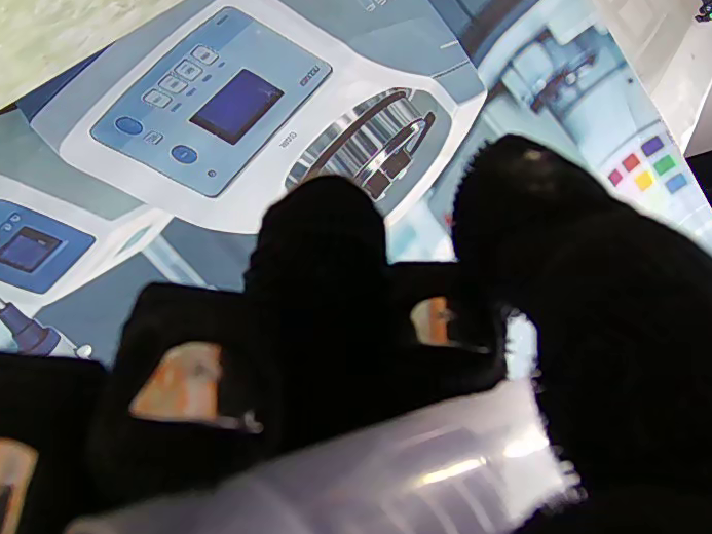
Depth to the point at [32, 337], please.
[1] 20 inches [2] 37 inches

[1]

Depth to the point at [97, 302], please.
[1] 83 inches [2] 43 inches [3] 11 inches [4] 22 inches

[4]

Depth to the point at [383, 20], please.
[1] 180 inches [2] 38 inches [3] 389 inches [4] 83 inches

[2]

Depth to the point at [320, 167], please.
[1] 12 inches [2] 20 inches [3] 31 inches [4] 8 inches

[3]

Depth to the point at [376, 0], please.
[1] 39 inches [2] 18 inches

[1]

